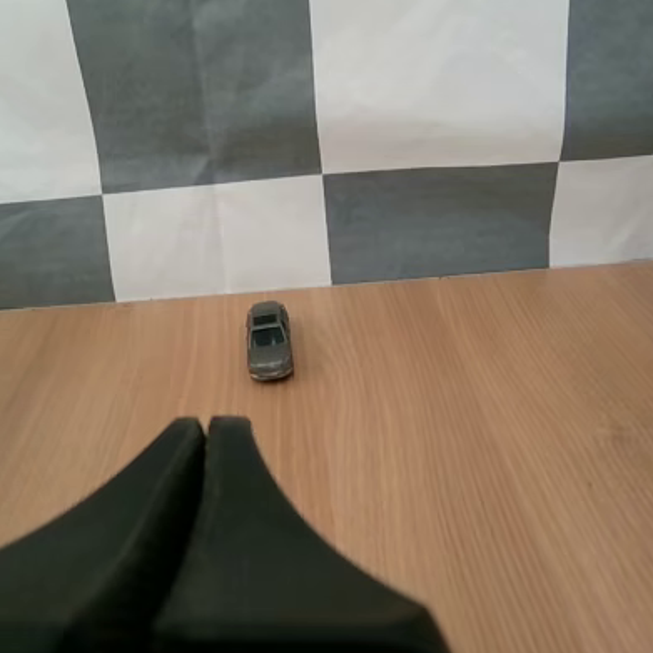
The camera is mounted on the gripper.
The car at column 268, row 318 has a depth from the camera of 390mm.
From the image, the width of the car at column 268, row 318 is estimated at 24mm.
